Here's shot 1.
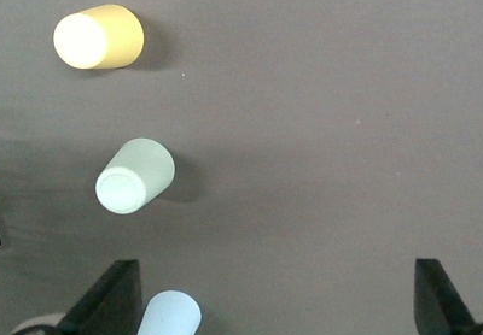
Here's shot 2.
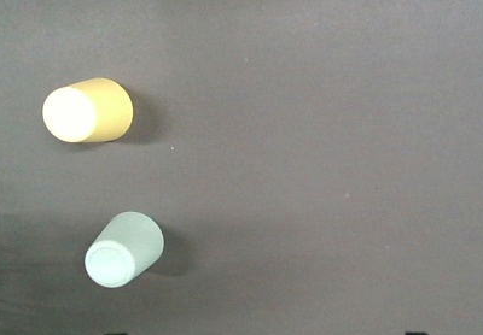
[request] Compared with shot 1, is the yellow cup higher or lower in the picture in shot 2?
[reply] lower
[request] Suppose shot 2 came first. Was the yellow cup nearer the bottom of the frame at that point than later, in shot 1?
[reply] yes
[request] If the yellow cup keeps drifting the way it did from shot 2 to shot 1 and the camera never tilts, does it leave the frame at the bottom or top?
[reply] top
